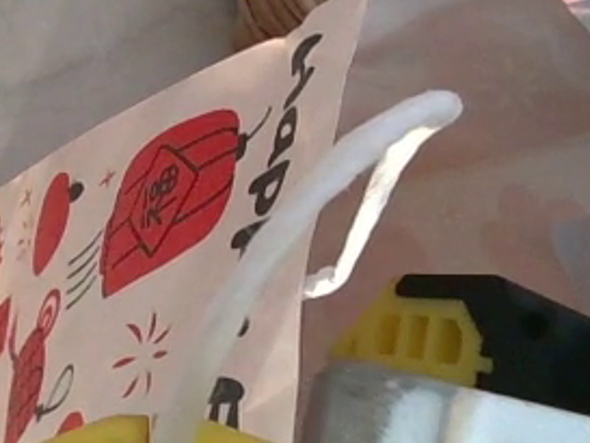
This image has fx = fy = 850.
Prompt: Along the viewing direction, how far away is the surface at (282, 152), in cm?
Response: Approximately 17.4 centimeters.

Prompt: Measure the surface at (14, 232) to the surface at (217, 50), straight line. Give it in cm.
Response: Approximately 20.0 centimeters.

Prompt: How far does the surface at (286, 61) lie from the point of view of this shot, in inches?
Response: Approximately 7.5 inches.

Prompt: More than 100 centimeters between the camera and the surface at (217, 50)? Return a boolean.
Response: False

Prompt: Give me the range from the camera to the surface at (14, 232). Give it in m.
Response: Approximately 0.316 meters.

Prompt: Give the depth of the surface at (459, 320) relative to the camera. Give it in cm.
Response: Approximately 20.8 centimeters.

